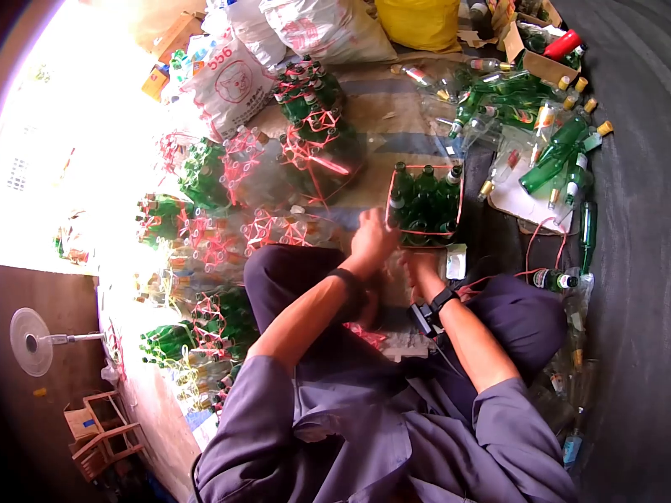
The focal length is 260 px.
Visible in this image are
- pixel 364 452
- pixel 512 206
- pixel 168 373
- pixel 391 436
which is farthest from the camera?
pixel 168 373

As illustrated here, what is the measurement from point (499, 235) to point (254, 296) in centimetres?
74.0

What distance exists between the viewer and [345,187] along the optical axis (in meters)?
0.861

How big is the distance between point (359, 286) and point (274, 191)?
0.550m

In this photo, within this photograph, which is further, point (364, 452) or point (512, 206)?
point (512, 206)

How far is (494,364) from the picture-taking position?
28.2 cm

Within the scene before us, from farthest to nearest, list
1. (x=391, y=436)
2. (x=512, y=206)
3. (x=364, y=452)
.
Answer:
(x=512, y=206), (x=391, y=436), (x=364, y=452)

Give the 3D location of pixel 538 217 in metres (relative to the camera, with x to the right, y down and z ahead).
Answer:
(0.659, -0.115, 0.652)

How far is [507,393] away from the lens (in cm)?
23.5

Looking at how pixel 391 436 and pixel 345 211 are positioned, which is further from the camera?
pixel 345 211

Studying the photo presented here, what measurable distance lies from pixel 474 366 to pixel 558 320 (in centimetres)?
15.3

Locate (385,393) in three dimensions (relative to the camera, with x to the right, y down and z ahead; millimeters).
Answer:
(81, 249, 397)

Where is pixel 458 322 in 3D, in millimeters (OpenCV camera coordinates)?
(192, 114, 365)

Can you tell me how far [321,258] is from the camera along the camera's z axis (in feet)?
1.617

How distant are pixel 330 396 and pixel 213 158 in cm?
92.0

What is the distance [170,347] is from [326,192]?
34.26 inches

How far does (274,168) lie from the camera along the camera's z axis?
0.821 metres

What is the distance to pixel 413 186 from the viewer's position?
25.89 inches

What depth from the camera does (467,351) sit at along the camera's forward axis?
327 mm

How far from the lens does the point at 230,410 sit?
9.13 inches

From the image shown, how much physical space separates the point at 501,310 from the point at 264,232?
1.906ft

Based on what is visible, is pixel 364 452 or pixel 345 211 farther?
pixel 345 211

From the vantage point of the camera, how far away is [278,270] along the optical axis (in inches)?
17.47
